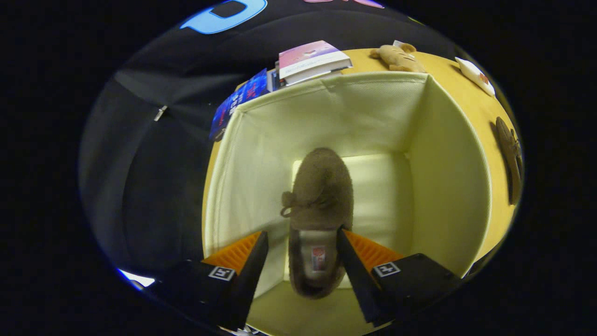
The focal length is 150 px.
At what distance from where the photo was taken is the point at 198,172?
666 mm

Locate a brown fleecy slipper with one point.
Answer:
(319, 210)

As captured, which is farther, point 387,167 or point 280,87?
point 280,87

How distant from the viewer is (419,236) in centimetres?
14.1

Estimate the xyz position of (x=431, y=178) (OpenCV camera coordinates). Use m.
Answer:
(0.146, 0.006, 0.129)

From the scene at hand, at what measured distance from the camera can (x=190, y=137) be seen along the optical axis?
2.098ft

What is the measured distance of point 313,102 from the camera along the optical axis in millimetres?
138

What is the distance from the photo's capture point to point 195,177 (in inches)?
25.53

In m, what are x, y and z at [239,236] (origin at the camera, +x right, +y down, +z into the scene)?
(-0.064, 0.071, 0.132)

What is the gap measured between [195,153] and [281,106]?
753 millimetres

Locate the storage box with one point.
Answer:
(447, 177)

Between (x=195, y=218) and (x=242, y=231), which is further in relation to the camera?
(x=195, y=218)

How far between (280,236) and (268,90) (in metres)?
0.359

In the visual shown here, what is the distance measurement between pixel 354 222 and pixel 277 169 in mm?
147

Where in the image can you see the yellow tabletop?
(471, 107)

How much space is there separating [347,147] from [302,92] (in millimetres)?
125

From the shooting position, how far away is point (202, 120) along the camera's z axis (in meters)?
0.688

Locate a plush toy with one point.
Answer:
(396, 57)

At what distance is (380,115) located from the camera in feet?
0.467

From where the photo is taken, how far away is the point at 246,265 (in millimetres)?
81

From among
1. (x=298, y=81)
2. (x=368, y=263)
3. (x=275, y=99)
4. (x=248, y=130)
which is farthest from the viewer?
(x=298, y=81)
